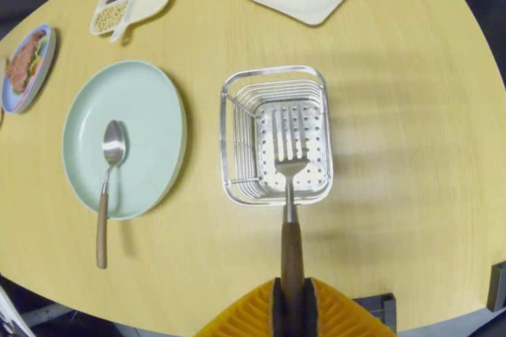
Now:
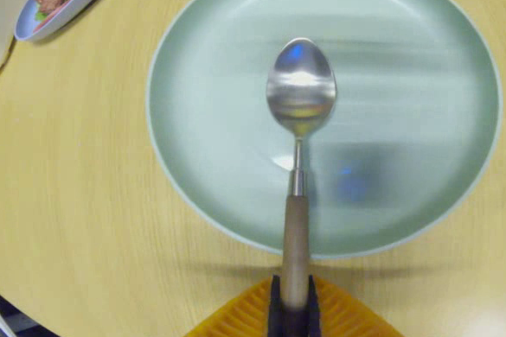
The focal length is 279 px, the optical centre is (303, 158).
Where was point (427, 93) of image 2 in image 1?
[161, 143]
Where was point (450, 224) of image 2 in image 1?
[177, 212]
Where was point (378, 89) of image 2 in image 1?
[141, 144]
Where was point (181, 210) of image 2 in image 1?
[85, 204]
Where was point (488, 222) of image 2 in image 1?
[200, 213]
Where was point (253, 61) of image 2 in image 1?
[100, 136]
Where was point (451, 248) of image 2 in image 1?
[180, 226]
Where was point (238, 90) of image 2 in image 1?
[96, 150]
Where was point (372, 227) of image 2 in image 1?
[137, 211]
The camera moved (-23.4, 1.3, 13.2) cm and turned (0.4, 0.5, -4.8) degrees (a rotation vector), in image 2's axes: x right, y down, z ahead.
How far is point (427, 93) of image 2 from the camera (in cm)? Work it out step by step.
Same point in image 1: (161, 143)
Lens distortion: too large to triangulate
Depth ≈ 15.1 cm
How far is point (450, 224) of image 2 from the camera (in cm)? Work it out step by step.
Same point in image 1: (177, 212)
Lens distortion: too large to triangulate
Depth ≈ 14.5 cm
